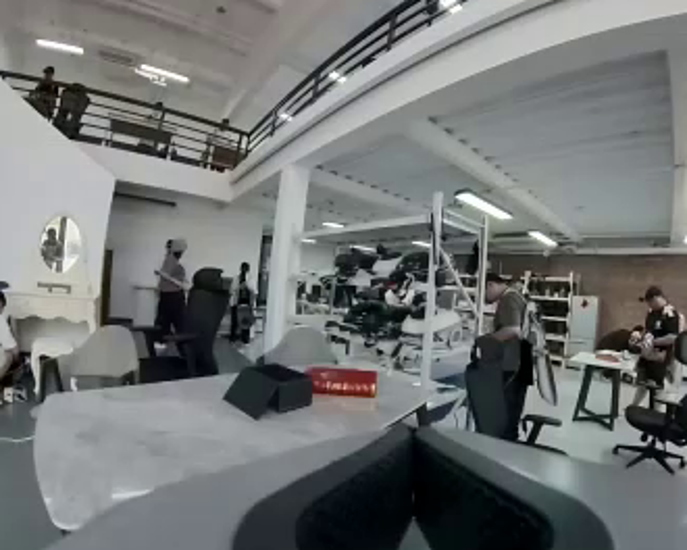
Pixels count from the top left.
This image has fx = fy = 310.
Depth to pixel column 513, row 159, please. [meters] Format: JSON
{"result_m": 3.020}
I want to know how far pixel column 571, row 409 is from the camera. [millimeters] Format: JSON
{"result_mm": 3190}
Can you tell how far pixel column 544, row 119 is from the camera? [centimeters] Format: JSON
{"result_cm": 215.9}
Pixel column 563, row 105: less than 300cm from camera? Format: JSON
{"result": true}
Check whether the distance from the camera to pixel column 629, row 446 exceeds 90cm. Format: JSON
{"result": true}
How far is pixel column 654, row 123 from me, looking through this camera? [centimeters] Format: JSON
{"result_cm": 165.4}
